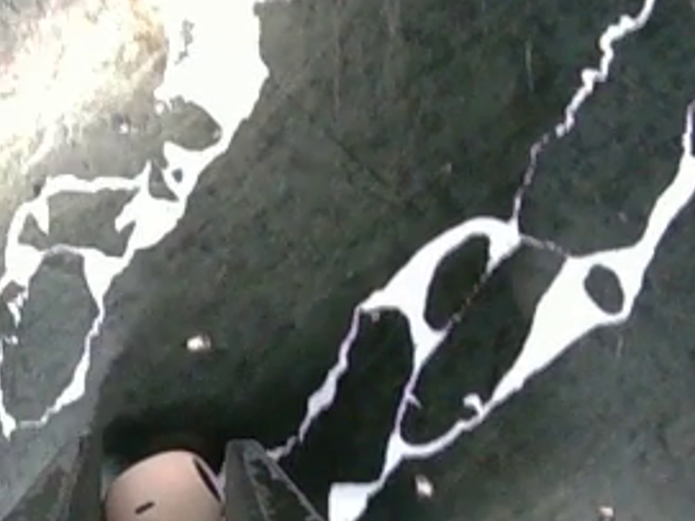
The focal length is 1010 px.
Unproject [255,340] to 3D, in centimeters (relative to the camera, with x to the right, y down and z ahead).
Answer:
(-1.4, 1.2, 14.8)

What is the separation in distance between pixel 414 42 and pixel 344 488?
0.065 meters

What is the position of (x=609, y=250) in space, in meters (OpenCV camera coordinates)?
(0.035, -0.001, 0.145)

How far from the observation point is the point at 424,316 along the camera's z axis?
5.77 inches

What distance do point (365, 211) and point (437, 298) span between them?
1.6 cm

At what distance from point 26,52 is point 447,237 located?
0.066 meters

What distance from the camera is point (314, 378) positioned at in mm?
148

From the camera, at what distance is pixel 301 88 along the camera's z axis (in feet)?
0.467

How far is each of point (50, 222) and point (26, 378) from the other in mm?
25

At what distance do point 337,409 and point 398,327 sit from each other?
0.050ft

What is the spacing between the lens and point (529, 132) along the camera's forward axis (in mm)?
143

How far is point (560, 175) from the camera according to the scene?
0.143 metres

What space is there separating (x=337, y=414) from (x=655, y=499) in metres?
0.046

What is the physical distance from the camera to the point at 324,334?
147mm

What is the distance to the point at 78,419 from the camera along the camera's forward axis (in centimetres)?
15.0

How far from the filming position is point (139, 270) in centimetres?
14.7

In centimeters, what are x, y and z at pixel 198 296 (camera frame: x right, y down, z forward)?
(-2.2, 0.5, 14.7)

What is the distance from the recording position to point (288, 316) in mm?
147
